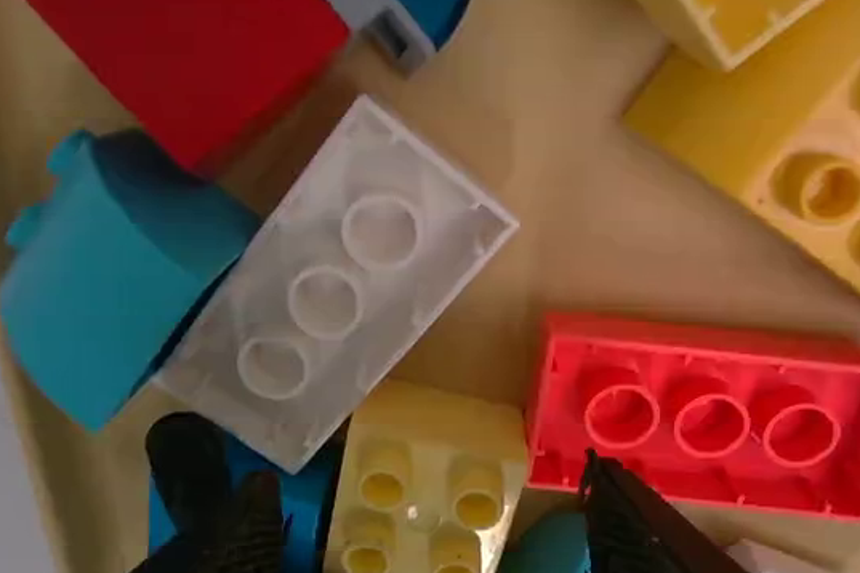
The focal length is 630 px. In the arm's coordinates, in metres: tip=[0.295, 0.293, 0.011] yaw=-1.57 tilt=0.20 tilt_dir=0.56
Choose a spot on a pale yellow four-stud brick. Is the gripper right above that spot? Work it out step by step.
Pale yellow four-stud brick: at (428, 498)
Going straight down, the gripper lands at: (445, 435)
Offset right in the image ≈ -0.003 m
Offset up in the image ≈ -0.012 m
Image right, in the arm's axes = (cos(yaw), sin(yaw)) = (cos(-1.57), sin(-1.57)) = (0.001, -1.000)
Image up, in the arm's axes = (-sin(yaw), cos(yaw)) = (1.000, 0.001)
Move = offset right * image right + offset up * image up = -0.003 * (0.001, -1.000) + (-0.012) * (1.000, 0.001) = (-0.012, 0.003) m
Goal = tip + move = (0.295, 0.293) + (-0.012, 0.003) = (0.283, 0.296) m
Distance to move = sqrt((-0.012)^2 + 0.003^2) = 0.012 m
Lined up (within 0.02 m)? 0.012 < 0.02, so yes
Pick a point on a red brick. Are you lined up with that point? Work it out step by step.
Red brick: at (708, 415)
Going straight down, the gripper lands at: (445, 435)
Offset right in the image ≈ 0.048 m
Offset up in the image ≈ 0.001 m
Image right, in the arm's axes = (cos(yaw), sin(yaw)) = (cos(-1.57), sin(-1.57)) = (0.001, -1.000)
Image up, in the arm's axes = (-sin(yaw), cos(yaw)) = (1.000, 0.001)
Move = offset right * image right + offset up * image up = 0.048 * (0.001, -1.000) + 0.001 * (1.000, 0.001) = (0.001, -0.048) m
Goal = tip + move = (0.295, 0.293) + (0.001, -0.048) = (0.296, 0.245) m
Distance to move = sqrt(0.001^2 + (-0.048)^2) = 0.048 m
Lined up (within 0.02 m)? 0.048 >= 0.02, so no
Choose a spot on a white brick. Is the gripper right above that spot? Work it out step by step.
White brick: at (338, 280)
Going straight down, the gripper lands at: (445, 435)
Offset right in the image ≈ -0.018 m
Offset up in the image ≈ 0.028 m
Image right, in the arm's axes = (cos(yaw), sin(yaw)) = (cos(-1.57), sin(-1.57)) = (0.001, -1.000)
Image up, in the arm's axes = (-sin(yaw), cos(yaw)) = (1.000, 0.001)
Move = offset right * image right + offset up * image up = -0.018 * (0.001, -1.000) + 0.028 * (1.000, 0.001) = (0.028, 0.018) m
Goal = tip + move = (0.295, 0.293) + (0.028, 0.018) = (0.323, 0.311) m
Distance to move = sqrt(0.028^2 + 0.018^2) = 0.033 m
Lined up (within 0.02 m)? 0.033 >= 0.02, so no
